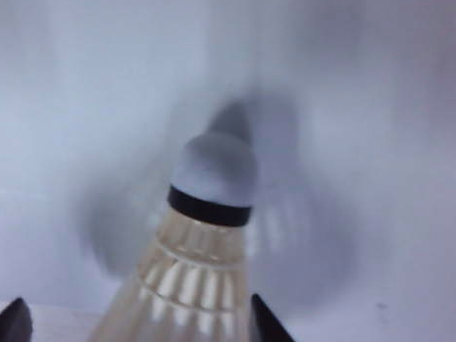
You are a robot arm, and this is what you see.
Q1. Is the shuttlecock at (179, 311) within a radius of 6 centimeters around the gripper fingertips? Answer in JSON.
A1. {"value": true}

